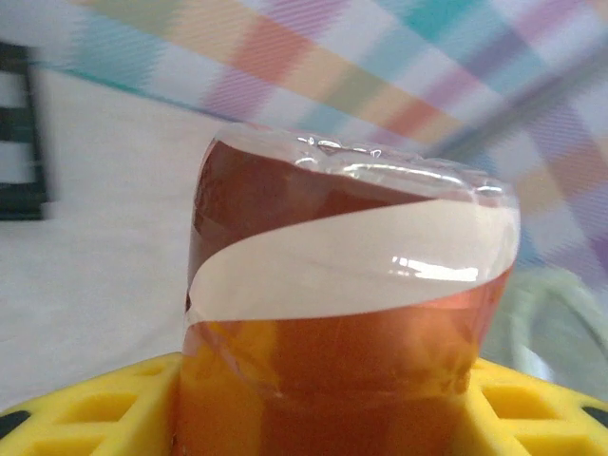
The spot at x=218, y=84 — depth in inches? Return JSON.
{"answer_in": 21.3}
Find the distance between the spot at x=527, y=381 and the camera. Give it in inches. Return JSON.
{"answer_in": 2.8}
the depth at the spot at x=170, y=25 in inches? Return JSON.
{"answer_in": 17.4}
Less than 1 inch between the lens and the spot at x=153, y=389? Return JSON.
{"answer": false}
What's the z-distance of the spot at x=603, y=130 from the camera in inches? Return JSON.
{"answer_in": 27.4}
